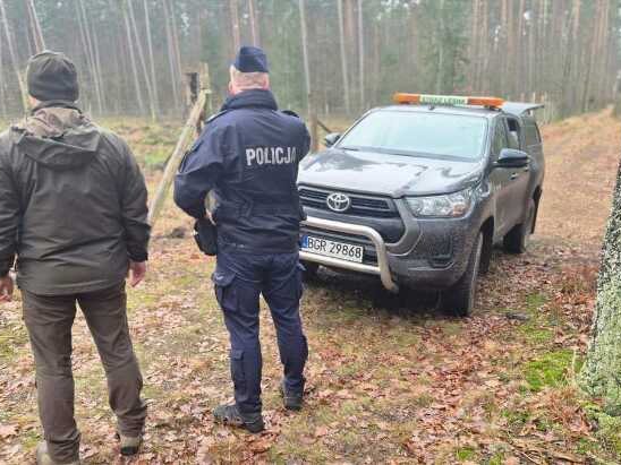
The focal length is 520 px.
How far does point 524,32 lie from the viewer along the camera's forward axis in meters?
38.4

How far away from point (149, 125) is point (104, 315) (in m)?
28.7

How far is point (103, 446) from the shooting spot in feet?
10.3

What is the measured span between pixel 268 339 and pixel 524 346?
2.22m

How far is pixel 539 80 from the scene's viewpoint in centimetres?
3751

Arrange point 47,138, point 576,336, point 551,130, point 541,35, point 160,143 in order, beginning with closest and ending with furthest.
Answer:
point 47,138 → point 576,336 → point 160,143 → point 551,130 → point 541,35

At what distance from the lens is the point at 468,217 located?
456cm

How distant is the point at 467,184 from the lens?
15.4 feet

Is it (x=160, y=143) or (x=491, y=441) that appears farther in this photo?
(x=160, y=143)

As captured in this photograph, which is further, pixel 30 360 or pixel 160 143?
pixel 160 143

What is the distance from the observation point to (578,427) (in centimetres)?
301

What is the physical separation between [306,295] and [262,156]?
2.79m

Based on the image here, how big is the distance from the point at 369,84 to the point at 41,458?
37.4 meters

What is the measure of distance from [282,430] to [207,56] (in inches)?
1457

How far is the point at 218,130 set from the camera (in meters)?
2.97

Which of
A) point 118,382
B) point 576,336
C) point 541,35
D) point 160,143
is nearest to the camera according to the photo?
point 118,382

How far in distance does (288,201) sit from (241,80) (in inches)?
30.1

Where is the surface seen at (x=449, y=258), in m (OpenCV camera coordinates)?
(1.20, 0.22, 4.45)

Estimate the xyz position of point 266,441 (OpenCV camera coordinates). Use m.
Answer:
(-0.27, 1.28, 3.19)

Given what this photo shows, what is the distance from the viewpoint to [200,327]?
4.89 meters

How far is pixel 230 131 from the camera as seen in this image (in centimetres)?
296

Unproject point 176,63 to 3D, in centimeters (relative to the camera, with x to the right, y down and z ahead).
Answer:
(-965, -1215, 3768)

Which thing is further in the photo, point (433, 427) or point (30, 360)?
point (30, 360)
